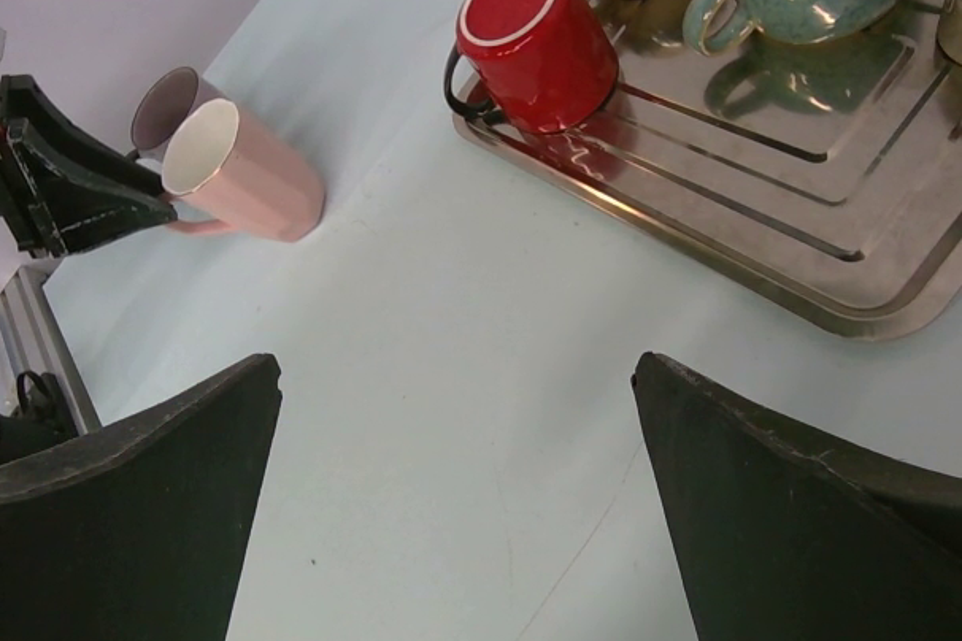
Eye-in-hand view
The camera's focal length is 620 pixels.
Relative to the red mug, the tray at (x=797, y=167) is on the right in the image.
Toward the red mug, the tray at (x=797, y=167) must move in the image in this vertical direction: up.
